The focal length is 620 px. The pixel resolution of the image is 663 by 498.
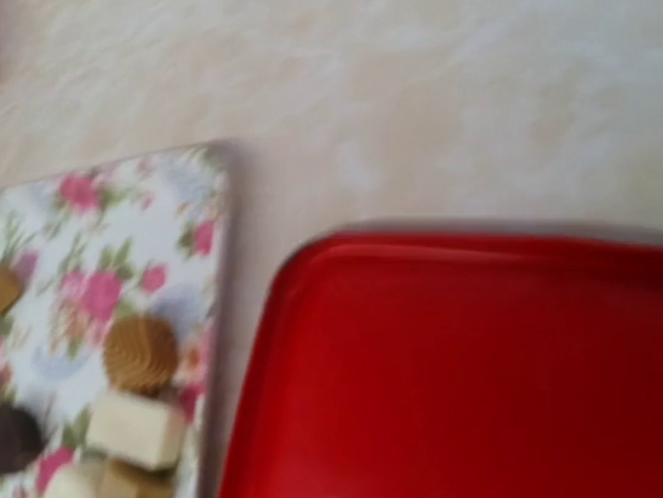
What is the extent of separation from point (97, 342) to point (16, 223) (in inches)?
3.93

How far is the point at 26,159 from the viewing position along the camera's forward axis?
324 millimetres

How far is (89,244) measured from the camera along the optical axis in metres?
0.272

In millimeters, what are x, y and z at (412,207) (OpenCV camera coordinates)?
(28, -14, 210)

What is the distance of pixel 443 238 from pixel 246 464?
0.101 metres

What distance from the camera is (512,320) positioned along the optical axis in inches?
7.16

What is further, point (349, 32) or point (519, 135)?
point (349, 32)

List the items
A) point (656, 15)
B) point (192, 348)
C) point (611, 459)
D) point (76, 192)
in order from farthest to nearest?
1. point (76, 192)
2. point (192, 348)
3. point (656, 15)
4. point (611, 459)

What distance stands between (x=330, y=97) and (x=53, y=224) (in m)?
0.152

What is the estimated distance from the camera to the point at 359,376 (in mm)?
198

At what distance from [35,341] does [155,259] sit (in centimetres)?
7.8

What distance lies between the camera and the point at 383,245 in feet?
0.668

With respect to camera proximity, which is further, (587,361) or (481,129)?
(481,129)

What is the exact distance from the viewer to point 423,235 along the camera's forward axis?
0.199m

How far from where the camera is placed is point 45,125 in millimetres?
325

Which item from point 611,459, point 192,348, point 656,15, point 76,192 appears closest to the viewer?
point 611,459

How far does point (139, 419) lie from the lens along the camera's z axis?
0.209 metres

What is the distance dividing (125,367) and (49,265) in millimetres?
95

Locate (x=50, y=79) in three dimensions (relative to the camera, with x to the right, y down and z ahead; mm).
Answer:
(-166, -101, 339)

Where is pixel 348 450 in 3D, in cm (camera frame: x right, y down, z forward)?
(0.6, 6.4, 19.2)

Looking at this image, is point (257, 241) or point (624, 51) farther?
point (257, 241)

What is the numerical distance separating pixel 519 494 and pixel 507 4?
0.169m

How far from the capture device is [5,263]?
29.8cm
